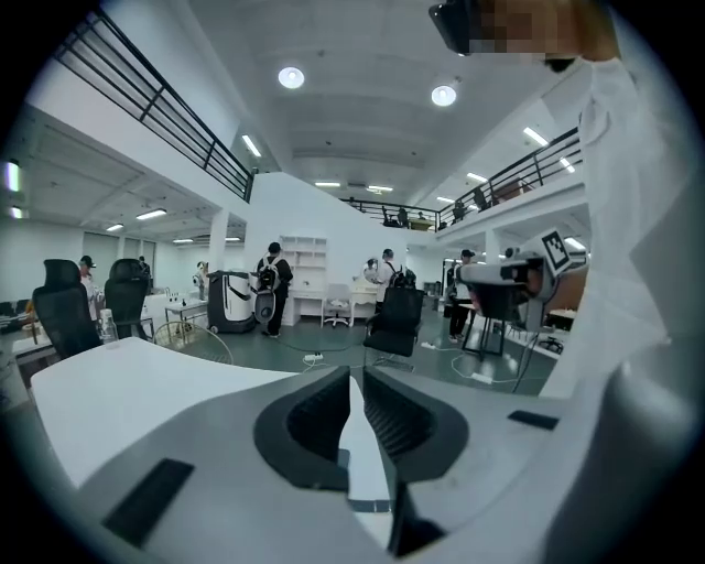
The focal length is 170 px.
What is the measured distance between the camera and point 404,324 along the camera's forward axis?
5.935ft

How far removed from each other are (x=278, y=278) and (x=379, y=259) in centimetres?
240.2

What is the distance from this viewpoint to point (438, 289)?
21.138ft

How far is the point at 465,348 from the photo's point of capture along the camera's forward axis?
2236 millimetres

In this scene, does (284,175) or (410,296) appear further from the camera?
(284,175)

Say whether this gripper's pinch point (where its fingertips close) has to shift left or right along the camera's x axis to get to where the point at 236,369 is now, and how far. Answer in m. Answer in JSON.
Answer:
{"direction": "left", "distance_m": 0.448}

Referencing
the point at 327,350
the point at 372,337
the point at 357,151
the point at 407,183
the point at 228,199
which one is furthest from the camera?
the point at 407,183

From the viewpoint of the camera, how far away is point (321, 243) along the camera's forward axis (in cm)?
366.4

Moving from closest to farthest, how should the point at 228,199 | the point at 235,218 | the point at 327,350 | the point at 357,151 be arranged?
the point at 327,350
the point at 228,199
the point at 235,218
the point at 357,151

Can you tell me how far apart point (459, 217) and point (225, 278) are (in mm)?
6406

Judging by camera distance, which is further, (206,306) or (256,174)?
(256,174)

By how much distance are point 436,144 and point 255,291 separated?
6.939m

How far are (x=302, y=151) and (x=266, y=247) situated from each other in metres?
4.603

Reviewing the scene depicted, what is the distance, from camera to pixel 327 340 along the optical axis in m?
2.685

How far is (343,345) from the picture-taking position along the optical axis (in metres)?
2.532

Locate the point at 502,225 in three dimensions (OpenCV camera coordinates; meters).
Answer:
(3.086, -1.204, 2.672)

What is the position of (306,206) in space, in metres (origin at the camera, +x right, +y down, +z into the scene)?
(-1.142, -1.823, 3.665)

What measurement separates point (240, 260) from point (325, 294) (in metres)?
4.405

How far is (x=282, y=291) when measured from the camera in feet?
8.530

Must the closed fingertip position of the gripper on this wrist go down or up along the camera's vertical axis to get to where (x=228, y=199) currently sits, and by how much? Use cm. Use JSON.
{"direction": "up", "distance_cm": 182.2}

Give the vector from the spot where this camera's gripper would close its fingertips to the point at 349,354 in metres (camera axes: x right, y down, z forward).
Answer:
(-0.079, 0.963, 2.137)

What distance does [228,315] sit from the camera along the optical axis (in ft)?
7.923

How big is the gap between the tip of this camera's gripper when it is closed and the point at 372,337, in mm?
1726

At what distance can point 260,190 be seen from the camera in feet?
11.812

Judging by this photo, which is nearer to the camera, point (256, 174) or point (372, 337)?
point (372, 337)

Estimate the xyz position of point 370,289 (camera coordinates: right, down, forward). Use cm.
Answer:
(36.1, 14.4, 372.7)

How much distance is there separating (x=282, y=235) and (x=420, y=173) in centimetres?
609.8
